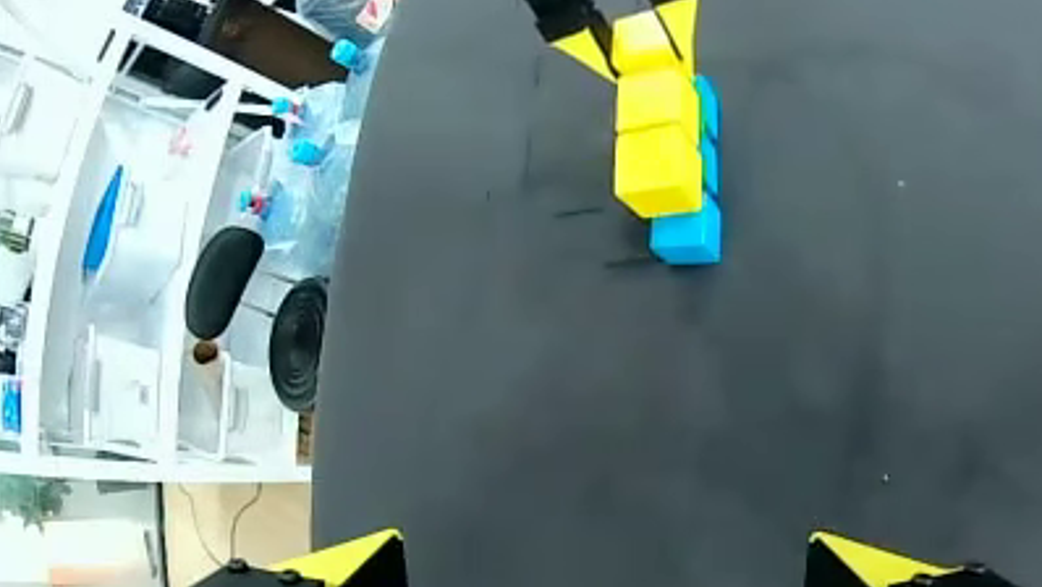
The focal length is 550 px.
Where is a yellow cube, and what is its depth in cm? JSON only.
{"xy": [661, 171], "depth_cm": 22.2}
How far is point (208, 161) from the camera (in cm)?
116.1
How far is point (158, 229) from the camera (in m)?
1.029
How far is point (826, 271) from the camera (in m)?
0.269
